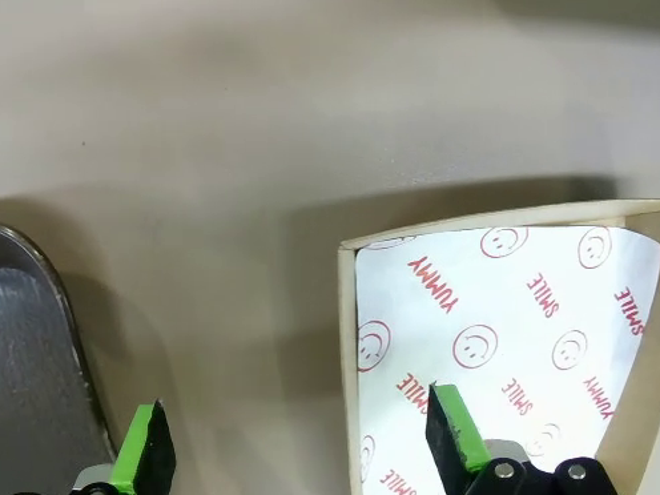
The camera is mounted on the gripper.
[request] how far away is the empty lined box at (510, 353) from the camera in this shot
[reply] About 174mm.
[request] Depth estimate for the spot at pixel (630, 123), please.
[reply] About 162mm.
[request] Depth of the spot at pixel (491, 166) from the viewer?
[reply] About 160mm.
[request] If I'm looking through this camera, how far away is the spot at pixel (252, 365)?
[reply] About 167mm.
[request] Can you tell if the spot at pixel (575, 19) is more than 370mm away from the camera? True or false?
[reply] False.
[request] How far from the camera would you say the spot at pixel (274, 16) is?
[reply] About 143mm.
[request] How far away does the spot at pixel (168, 212) sit from the point where this was shot?
[reply] About 152mm.
